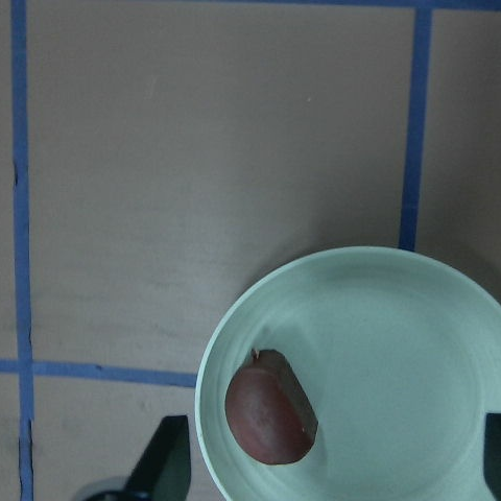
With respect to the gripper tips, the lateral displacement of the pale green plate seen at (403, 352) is 5.3 centimeters to the right.
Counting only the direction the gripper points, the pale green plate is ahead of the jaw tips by 13.3 centimeters.
